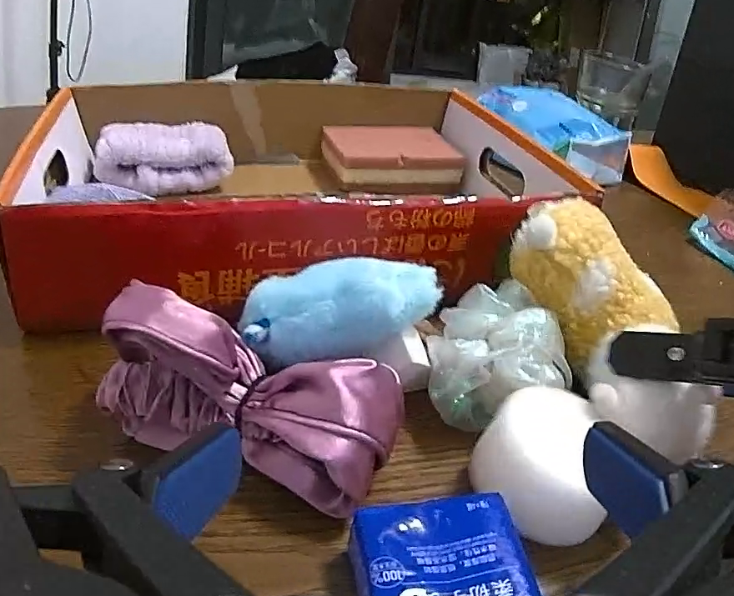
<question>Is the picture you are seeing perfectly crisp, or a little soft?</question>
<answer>A little soft</answer>
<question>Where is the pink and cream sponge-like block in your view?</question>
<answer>It is inside the cardboard box, towards the right side.</answer>
<question>Report the depth value at the folded lilac towel near column 163, row 156. Report lengths in centimeters. Roughly is fine.</question>
<answer>42 centimetres</answer>
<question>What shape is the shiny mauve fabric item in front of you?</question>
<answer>It is shaped like a large bow.</answer>
<question>Depth reading at the blue tissue packet near column 447, row 552? Report lengths in centimeters. Roughly is fine.</question>
<answer>19 centimetres</answer>
<question>From the camera, how far is the blue plush near column 343, row 306? Report lengths in centimeters. Roughly is fine.</question>
<answer>24 centimetres</answer>
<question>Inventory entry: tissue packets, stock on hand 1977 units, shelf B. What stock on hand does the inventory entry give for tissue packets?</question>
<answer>1977 units</answer>
